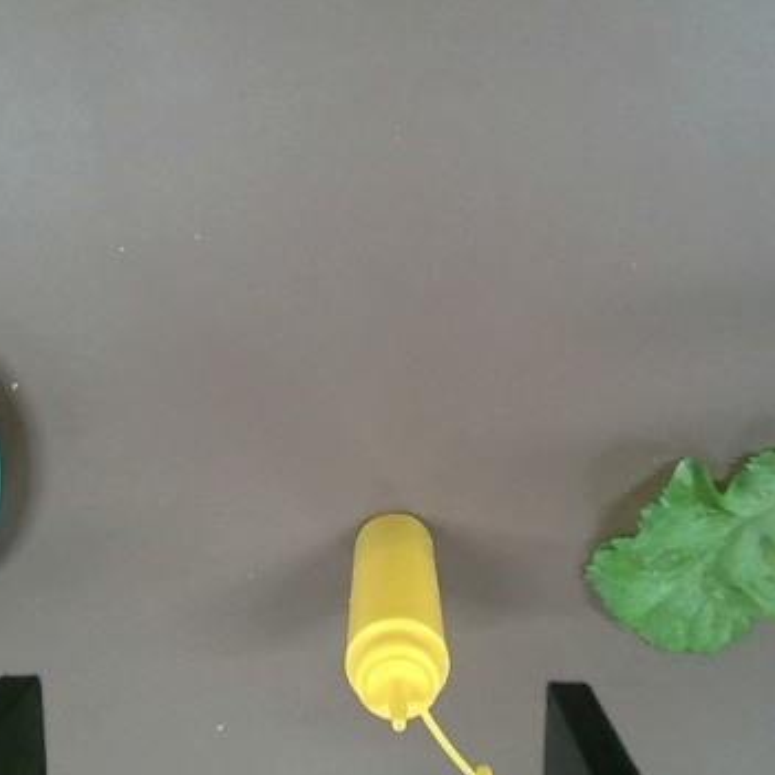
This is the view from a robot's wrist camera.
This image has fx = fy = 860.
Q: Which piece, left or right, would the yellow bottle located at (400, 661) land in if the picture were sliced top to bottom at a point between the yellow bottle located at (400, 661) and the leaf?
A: left
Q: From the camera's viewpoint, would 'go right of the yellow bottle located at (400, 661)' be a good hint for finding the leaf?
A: yes
